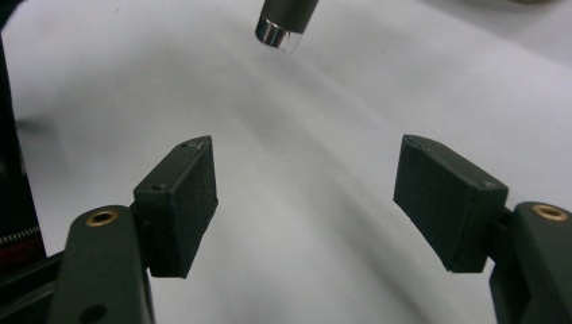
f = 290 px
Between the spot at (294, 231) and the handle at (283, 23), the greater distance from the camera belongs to the spot at (294, 231).
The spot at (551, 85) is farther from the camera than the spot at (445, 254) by 7 cm.
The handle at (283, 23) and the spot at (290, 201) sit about 9 cm from each other.
